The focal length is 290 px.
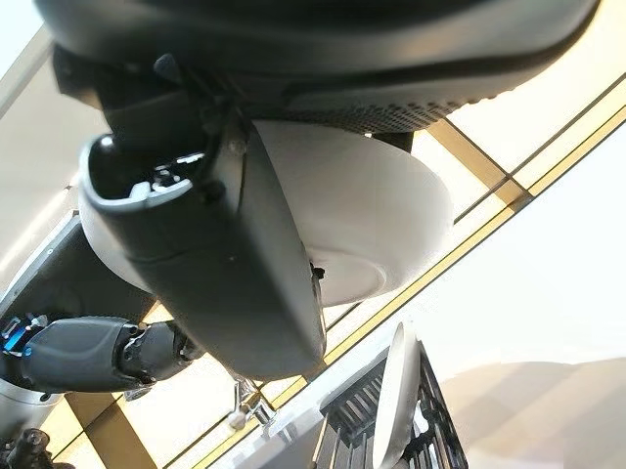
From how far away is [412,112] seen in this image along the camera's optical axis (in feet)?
0.238

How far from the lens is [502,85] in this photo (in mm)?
59

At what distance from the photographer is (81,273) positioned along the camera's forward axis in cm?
19.9

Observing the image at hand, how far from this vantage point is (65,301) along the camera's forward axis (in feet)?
0.644

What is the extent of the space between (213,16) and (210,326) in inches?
2.21

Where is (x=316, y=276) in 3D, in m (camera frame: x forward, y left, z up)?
(0.103, -0.002, -0.011)

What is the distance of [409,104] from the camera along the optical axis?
6.7cm

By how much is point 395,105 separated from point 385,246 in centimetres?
5.1

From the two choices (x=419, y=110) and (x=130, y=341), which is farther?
(x=130, y=341)

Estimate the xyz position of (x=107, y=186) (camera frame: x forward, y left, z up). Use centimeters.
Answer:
(5.4, 3.7, 1.1)

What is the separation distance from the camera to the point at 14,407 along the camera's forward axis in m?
0.187

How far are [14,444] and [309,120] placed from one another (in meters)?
0.280

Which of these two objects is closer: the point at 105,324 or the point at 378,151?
the point at 378,151

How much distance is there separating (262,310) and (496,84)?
0.219ft

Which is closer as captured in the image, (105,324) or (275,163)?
(275,163)

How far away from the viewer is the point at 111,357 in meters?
0.183

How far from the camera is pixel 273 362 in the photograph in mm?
79
